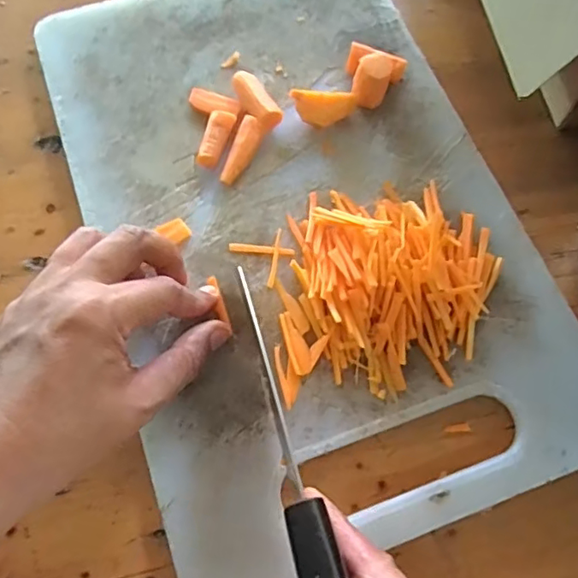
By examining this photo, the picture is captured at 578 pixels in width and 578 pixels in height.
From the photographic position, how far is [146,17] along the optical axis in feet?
1.348

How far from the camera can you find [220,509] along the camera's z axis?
0.943 feet

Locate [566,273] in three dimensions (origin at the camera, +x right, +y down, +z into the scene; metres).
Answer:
(0.169, -0.010, 0.346)

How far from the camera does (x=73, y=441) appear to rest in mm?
241

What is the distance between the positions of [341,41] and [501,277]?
203 millimetres

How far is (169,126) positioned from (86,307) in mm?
172

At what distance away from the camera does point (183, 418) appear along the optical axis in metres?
0.302

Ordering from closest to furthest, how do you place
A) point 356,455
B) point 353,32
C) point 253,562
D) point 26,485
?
1. point 26,485
2. point 253,562
3. point 356,455
4. point 353,32

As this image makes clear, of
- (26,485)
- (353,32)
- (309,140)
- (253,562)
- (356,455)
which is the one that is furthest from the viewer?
(353,32)

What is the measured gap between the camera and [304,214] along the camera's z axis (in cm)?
34.9

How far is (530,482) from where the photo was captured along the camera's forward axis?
0.292m

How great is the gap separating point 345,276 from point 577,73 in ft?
0.692

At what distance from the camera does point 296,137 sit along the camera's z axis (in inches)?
14.62

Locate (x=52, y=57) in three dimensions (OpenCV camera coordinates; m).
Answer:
(-0.163, -0.160, 0.393)

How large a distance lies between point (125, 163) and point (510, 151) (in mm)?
257

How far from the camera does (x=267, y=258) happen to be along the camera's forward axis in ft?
1.116

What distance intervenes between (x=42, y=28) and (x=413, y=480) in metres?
0.388

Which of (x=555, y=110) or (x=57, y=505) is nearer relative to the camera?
(x=57, y=505)

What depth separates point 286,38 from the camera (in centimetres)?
40.6

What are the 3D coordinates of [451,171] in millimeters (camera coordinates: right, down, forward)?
(103, -75, 363)

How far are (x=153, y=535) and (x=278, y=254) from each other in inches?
6.54

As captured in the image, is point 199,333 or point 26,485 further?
point 199,333

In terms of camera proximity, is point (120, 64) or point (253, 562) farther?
point (120, 64)
